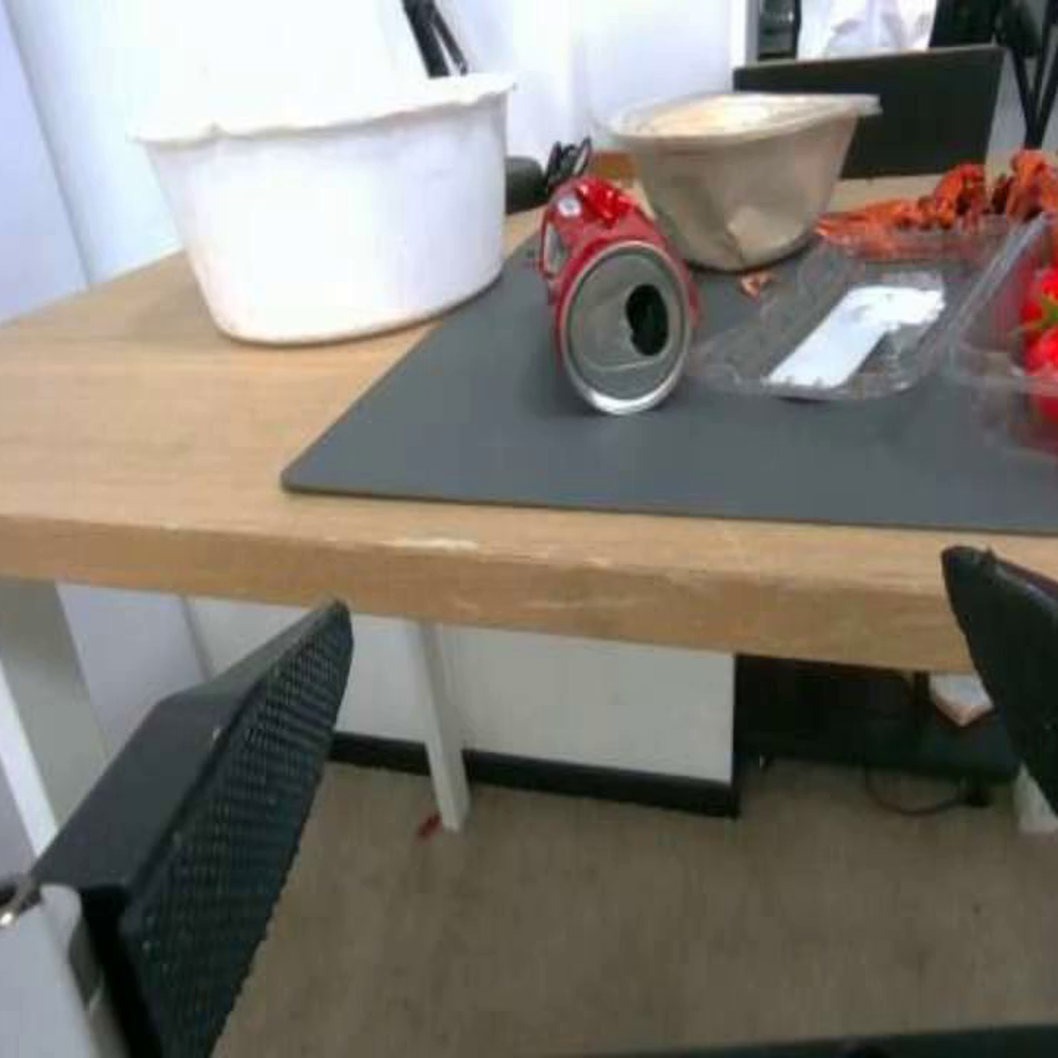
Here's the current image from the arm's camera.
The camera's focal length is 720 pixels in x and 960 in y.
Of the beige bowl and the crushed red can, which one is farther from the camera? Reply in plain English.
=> That's the beige bowl.
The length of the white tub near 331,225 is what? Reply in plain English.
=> It's 0.185 m long.
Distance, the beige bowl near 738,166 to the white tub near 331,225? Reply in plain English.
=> approx 0.223 m
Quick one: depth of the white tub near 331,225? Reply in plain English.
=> The white tub near 331,225 sits about 0.378 m away.
